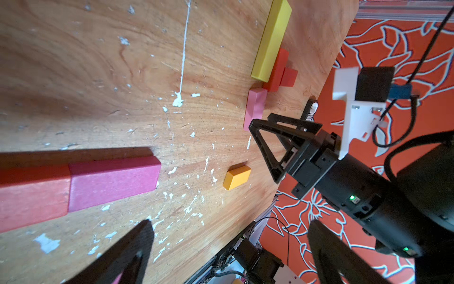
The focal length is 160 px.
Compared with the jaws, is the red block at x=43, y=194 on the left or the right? left
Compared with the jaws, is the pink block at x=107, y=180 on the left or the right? left
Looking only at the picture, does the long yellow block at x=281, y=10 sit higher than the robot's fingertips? yes
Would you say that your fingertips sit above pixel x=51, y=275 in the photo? yes
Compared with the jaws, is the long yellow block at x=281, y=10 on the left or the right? right
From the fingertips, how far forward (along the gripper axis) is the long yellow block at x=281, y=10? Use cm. 17.2 centimetres
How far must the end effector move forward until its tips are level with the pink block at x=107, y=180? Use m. 0.028 metres
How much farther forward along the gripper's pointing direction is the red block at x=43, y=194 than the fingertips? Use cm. 0.6 centimetres
